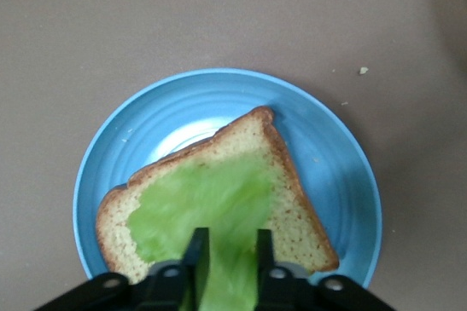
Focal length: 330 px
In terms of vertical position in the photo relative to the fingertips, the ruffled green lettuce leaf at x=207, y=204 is further up.
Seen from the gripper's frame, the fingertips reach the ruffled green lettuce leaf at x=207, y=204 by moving 0.018 m to the left, 0.010 m up and 0.038 m forward.
